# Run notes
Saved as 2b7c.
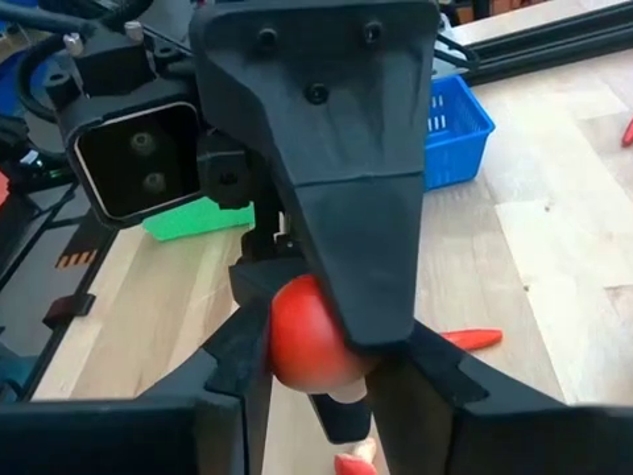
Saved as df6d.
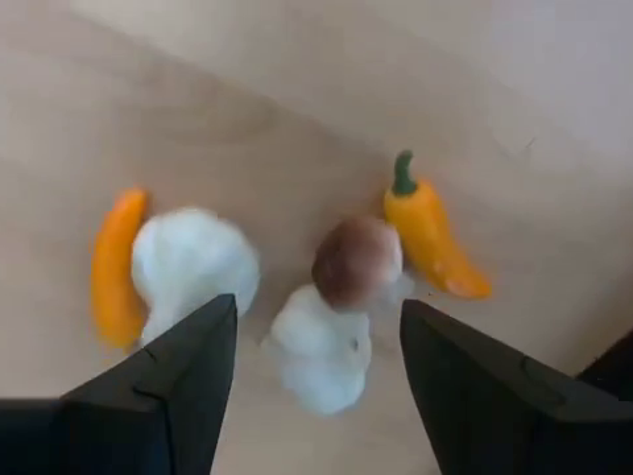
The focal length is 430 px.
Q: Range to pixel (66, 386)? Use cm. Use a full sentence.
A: From the viewpoint of this photo, pixel (66, 386) is 15.9 cm away.
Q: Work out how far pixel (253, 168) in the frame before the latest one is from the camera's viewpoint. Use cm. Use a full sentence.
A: The estimated depth of pixel (253, 168) in the frame before the latest one from the camera is 14.8 cm.
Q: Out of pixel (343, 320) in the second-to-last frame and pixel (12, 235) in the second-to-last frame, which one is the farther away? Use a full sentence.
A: Of the two, pixel (343, 320) in the second-to-last frame and pixel (12, 235) in the second-to-last frame, the farther is pixel (12, 235) in the second-to-last frame.
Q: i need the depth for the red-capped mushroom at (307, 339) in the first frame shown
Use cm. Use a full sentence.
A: The z-distance from the camera to the red-capped mushroom at (307, 339) in the first frame shown is 8.2 cm.
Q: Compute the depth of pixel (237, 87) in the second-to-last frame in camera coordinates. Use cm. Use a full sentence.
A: Pixel (237, 87) in the second-to-last frame is at a depth of 9.7 cm.
